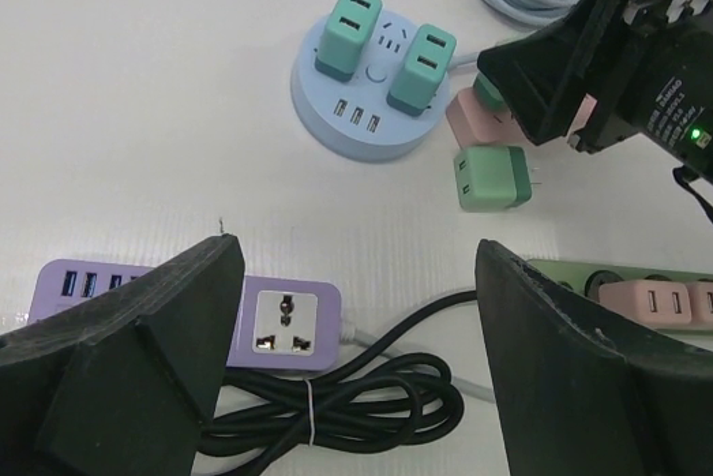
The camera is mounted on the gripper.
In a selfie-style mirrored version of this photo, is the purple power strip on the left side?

No.

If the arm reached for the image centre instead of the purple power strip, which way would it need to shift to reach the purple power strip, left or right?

Left.

